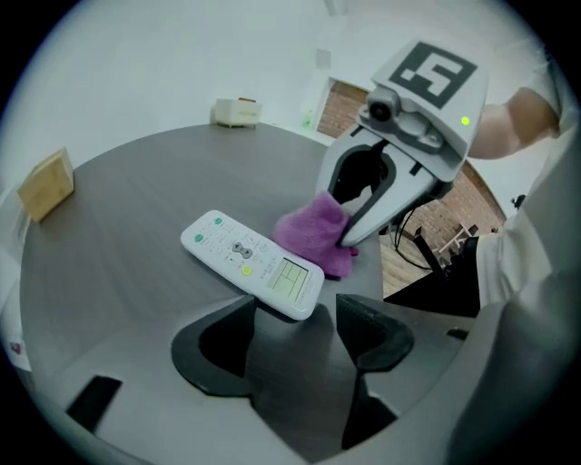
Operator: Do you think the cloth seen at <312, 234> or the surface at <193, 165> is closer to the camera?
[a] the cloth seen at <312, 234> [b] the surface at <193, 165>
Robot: a
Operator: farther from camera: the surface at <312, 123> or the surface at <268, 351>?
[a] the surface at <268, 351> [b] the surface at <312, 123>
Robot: b
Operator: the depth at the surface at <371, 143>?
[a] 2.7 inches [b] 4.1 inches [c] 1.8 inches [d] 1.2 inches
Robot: b
